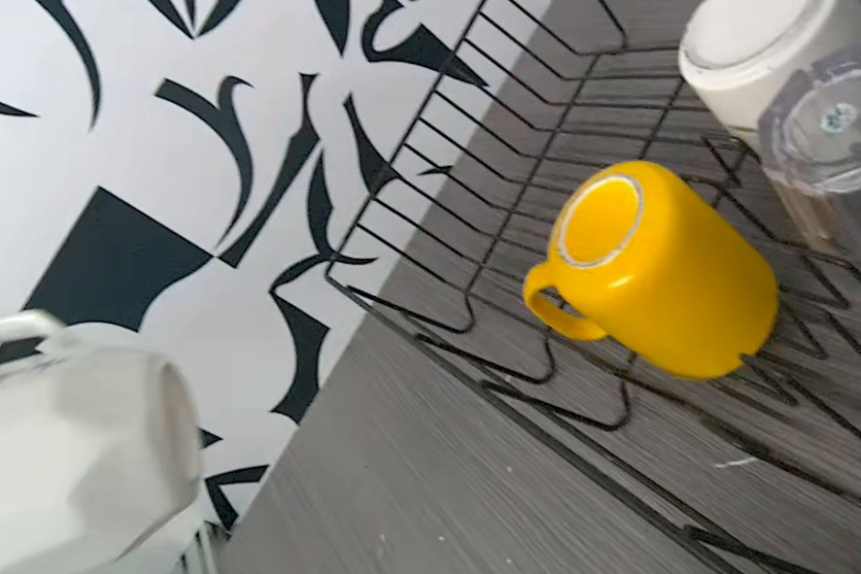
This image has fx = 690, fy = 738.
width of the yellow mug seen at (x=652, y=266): 78mm.
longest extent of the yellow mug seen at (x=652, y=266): 125mm.
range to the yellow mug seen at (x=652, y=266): 324mm.
